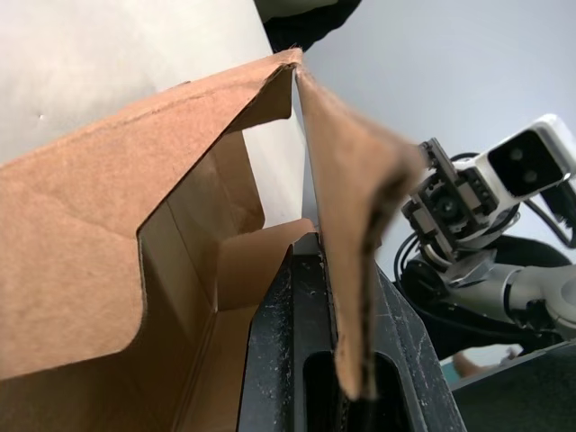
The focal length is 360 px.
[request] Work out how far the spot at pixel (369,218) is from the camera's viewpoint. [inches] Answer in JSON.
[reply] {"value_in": 2.1}
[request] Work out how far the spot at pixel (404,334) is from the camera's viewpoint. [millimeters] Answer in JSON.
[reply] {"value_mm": 65}
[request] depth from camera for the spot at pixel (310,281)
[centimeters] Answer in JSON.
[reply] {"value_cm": 7.1}
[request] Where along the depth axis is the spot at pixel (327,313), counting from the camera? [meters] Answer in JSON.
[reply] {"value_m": 0.066}
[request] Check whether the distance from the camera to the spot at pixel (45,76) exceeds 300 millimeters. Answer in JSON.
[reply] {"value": false}
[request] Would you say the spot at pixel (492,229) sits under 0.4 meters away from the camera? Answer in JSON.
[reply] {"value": true}
